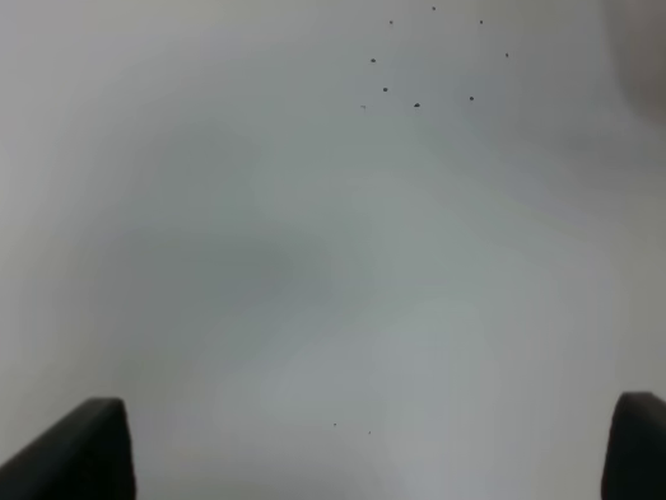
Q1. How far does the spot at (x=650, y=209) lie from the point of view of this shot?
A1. About 0.423 m.

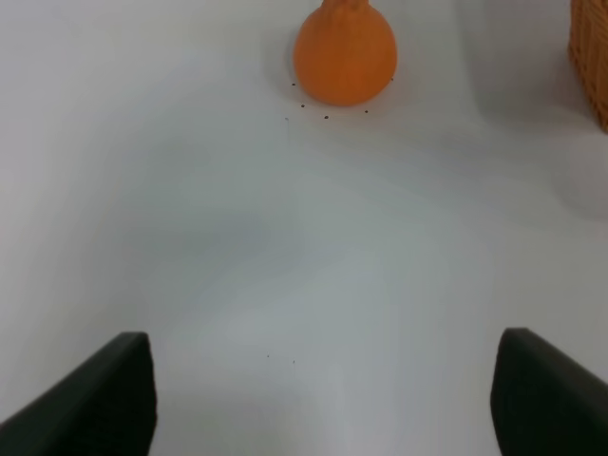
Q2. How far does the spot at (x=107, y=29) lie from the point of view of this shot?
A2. About 0.551 m.

